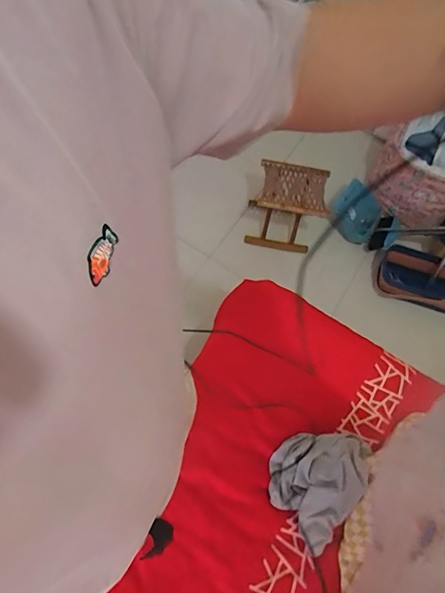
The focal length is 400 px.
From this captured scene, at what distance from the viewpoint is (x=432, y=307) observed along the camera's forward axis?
6.425ft

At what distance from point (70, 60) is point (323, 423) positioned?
3.426ft

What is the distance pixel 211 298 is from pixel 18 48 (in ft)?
5.17

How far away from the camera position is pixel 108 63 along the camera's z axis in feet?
0.73

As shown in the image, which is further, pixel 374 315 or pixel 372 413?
pixel 374 315

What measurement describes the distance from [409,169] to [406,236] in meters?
0.33

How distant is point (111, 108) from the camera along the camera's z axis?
0.760ft

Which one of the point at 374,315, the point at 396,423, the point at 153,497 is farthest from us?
the point at 374,315

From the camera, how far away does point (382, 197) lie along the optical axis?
1.94 metres

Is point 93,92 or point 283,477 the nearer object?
point 93,92

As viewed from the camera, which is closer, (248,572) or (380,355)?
(248,572)

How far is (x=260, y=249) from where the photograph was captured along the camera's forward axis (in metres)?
1.87

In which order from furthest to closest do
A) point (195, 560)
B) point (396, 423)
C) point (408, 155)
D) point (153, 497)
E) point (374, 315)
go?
point (374, 315) → point (408, 155) → point (396, 423) → point (195, 560) → point (153, 497)

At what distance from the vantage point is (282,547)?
989 mm

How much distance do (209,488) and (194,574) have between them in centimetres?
18.2

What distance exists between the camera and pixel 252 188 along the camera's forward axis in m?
1.83

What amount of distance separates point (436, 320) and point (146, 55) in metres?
2.00

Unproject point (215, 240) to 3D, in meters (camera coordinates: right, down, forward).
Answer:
(-0.031, -0.255, 1.824)

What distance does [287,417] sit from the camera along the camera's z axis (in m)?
1.08

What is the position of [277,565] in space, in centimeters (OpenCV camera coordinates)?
(13.2, 64.5, 97.0)

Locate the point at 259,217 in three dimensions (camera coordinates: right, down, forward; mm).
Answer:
(172, -370, 1883)

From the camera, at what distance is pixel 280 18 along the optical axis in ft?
1.00

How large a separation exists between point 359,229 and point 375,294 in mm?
331
